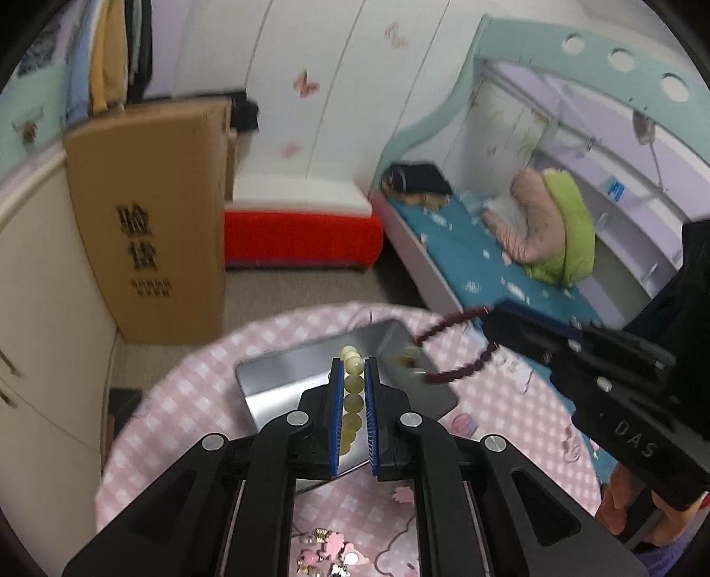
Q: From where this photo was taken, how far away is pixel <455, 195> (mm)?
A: 1662
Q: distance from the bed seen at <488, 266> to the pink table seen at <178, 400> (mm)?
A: 1227
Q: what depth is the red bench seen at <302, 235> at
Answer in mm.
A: 1198
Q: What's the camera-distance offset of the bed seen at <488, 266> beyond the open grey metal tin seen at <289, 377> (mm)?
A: 959
